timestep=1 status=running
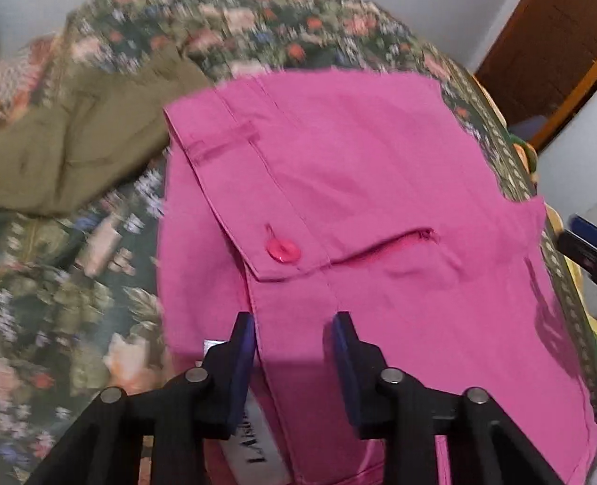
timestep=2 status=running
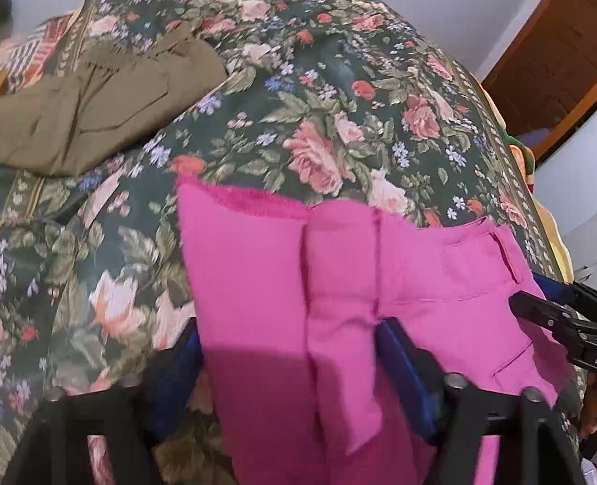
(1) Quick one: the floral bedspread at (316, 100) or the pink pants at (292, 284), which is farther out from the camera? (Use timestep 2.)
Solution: The floral bedspread is more distant.
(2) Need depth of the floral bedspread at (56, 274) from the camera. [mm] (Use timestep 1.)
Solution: Around 180 mm.
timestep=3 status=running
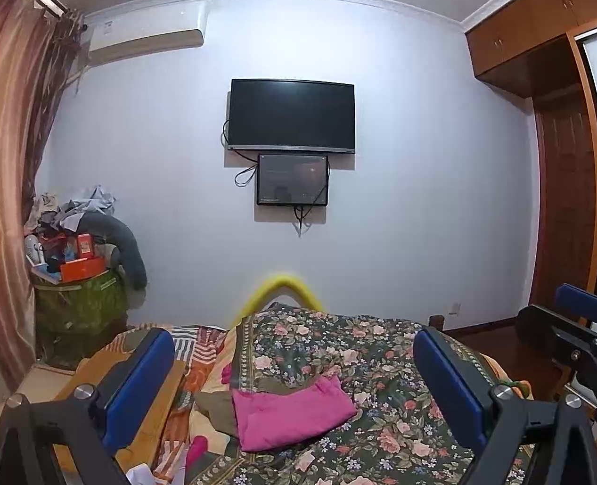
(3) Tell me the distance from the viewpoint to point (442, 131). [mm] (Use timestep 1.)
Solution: The camera is 266 mm from point (442, 131).
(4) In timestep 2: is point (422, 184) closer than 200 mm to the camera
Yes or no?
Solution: No
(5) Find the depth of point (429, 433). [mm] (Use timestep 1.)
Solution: That's 53 mm.
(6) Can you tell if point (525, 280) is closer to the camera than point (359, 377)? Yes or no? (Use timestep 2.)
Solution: No
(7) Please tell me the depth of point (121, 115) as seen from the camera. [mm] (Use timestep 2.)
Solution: About 244 mm.
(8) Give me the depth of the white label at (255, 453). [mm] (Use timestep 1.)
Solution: Close to 84 mm.
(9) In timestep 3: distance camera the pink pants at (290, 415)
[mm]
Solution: About 538 mm.
